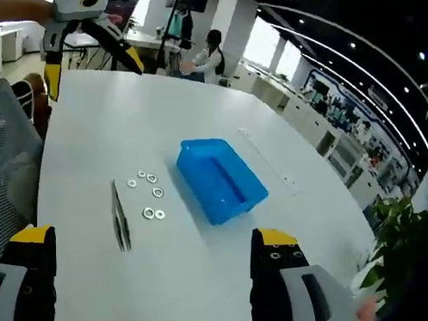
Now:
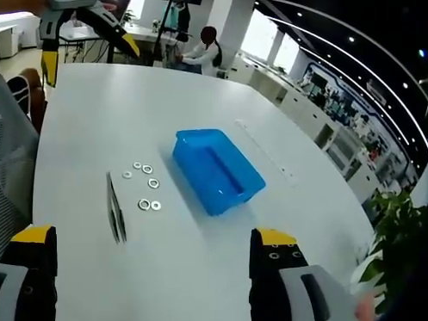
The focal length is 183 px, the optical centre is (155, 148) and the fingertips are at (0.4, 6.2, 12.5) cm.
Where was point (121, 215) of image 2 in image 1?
[126, 224]
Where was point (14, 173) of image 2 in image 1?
[17, 177]
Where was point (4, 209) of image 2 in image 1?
[9, 214]
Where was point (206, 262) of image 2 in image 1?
[208, 270]
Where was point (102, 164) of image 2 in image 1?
[107, 173]
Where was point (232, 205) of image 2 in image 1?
[235, 214]
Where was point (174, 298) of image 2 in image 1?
[176, 305]
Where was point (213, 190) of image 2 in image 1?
[216, 199]
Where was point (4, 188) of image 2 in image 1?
[7, 192]
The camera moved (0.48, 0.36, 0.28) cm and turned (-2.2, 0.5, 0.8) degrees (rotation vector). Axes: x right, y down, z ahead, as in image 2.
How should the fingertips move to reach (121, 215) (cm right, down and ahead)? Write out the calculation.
Match in image 1: (126, 224)
Lens distortion: small
With the camera's turn undone = (126, 224) rotated by (2.2, -0.5, -0.8) degrees = (126, 216)
Parallax in x = 126 - 121 = 5 px, too small to triangulate
Estimated depth ≈ 24.9 cm
Right of the camera ≈ -4.9 cm
Down from the camera ≈ 9.7 cm
Offset = (right, down, depth) - fingertips = (-4.9, 9.7, 24.9) - (0.4, 6.2, 12.5) = (-5.3, 3.5, 12.4) cm
Between the fingers? no
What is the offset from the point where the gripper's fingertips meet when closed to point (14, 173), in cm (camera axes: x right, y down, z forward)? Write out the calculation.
Match in image 1: (17, 177)
Lens distortion: too large to triangulate
Estimated depth ≈ 23.5 cm
Right of the camera ≈ -23.6 cm
Down from the camera ≈ 4.1 cm
Offset = (right, down, depth) - fingertips = (-23.6, 4.1, 23.5) - (0.4, 6.2, 12.5) = (-24.0, -2.1, 11.0) cm
Between the fingers? no
